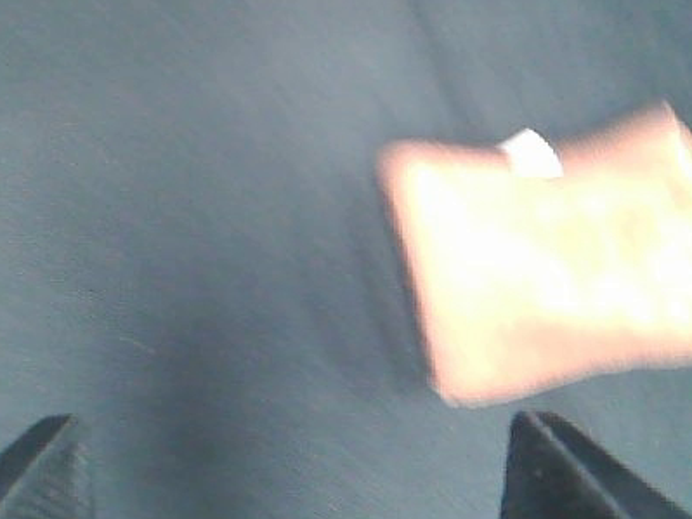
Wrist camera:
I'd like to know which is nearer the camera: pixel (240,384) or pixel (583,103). pixel (240,384)
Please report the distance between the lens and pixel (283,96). about 45.8 cm
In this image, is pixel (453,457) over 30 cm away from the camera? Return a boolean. true
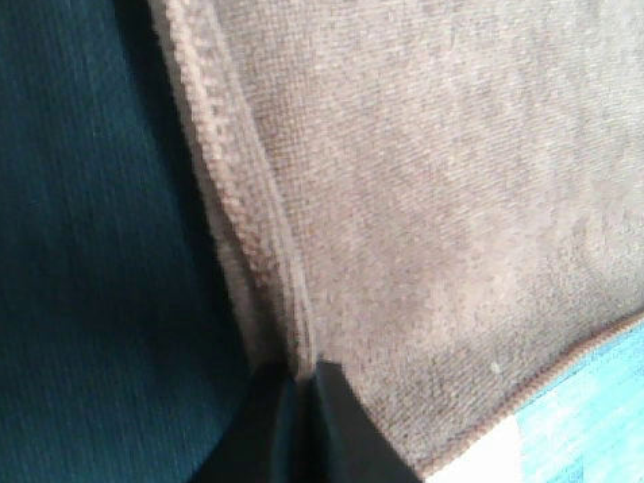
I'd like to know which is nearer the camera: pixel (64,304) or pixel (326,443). pixel (326,443)
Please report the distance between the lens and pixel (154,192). about 13.2 cm
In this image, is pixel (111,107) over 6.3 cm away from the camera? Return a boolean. true
